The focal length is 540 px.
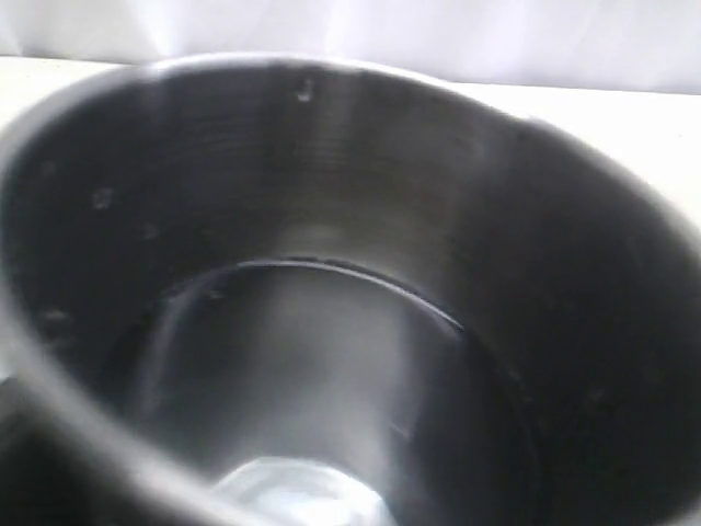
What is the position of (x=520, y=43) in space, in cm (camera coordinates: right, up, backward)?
(16.5, 18.7, -52.1)

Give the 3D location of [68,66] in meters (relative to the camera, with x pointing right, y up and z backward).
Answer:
(-0.203, 0.125, -0.396)

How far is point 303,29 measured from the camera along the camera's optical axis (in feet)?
1.467

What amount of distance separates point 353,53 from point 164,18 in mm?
156

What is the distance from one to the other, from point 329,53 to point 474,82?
0.155 metres

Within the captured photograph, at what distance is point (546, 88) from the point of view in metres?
0.549

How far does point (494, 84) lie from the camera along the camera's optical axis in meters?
0.536

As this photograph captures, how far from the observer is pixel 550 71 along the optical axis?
55.1 cm

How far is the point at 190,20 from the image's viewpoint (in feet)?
1.367

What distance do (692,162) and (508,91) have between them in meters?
0.169

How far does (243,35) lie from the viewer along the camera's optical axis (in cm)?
43.6

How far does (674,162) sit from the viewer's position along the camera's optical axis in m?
0.458

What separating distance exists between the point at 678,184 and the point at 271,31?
34.5 cm

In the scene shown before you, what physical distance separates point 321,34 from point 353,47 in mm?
31

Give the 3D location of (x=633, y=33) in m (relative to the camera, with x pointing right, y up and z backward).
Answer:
(0.288, 0.208, -0.551)

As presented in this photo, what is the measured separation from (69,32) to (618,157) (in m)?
0.436

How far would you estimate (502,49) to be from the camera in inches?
20.42

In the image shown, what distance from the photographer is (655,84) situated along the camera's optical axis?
60.2 cm
